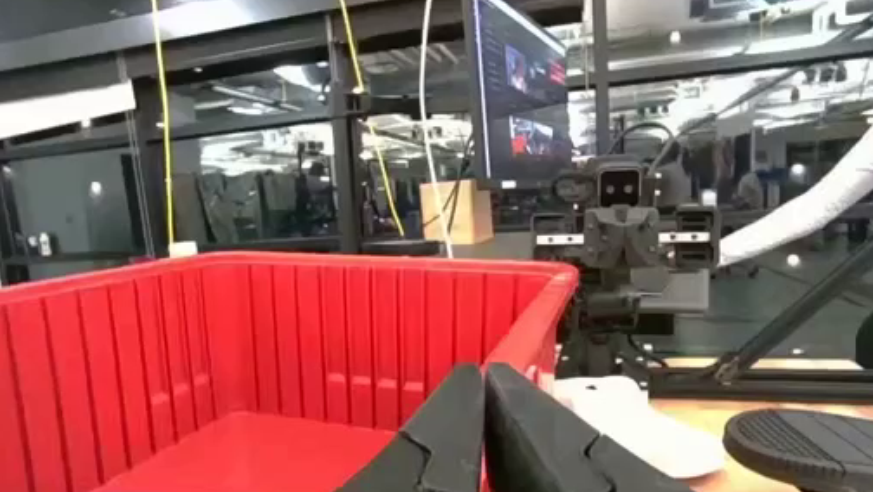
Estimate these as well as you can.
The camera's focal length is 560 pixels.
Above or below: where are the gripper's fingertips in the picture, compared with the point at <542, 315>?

The gripper's fingertips appear below the point at <542, 315> in the picture.

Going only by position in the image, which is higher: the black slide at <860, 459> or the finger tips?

The finger tips are higher in the image.

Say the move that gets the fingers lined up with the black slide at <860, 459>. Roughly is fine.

Move 29 cm to the right and 19 cm down.

